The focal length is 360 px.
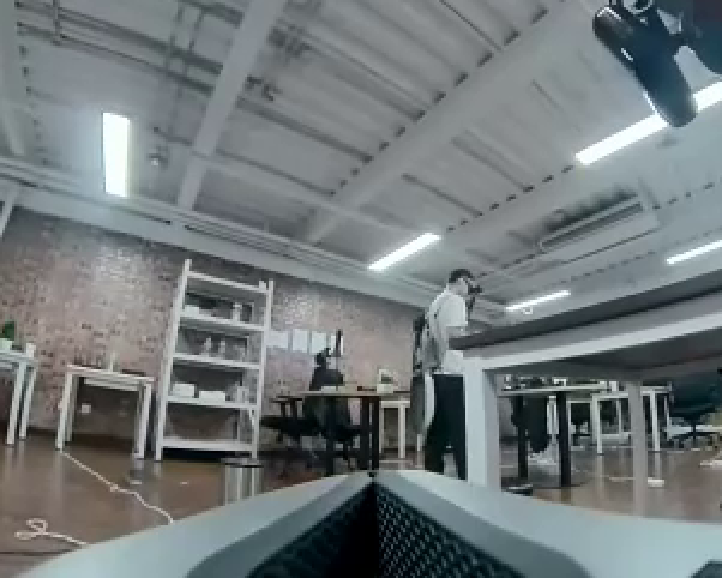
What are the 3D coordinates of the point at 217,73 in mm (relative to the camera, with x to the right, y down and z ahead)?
(-1168, -1737, 2567)

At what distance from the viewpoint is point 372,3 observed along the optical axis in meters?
2.03

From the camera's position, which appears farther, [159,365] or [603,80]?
[159,365]

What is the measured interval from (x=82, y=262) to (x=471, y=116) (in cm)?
424.0

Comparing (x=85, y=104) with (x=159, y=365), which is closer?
(x=85, y=104)

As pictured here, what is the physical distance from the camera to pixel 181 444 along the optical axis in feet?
10.27

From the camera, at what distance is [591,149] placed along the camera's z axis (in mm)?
2389

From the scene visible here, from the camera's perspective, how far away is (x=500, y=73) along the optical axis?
227.5 cm

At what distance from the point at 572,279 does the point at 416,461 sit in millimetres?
4129

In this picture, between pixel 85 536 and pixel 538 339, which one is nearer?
pixel 538 339

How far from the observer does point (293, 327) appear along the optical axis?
4838mm

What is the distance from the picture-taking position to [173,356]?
335.4 cm

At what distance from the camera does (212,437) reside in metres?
3.85

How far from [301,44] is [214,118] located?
0.89 m

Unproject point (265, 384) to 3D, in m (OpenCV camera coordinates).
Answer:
(-1.198, 1.196, 4.369)

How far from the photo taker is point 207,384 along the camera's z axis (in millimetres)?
3946

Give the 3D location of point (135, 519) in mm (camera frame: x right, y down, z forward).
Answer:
(-1083, 1100, 1410)

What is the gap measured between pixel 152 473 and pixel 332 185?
131.57 inches

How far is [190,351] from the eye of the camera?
3.97m

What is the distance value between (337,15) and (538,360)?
255.6 cm

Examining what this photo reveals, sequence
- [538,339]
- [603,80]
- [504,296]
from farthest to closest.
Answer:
[504,296]
[603,80]
[538,339]

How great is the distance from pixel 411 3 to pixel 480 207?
2.78 meters

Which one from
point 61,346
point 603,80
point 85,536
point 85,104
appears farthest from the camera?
point 61,346
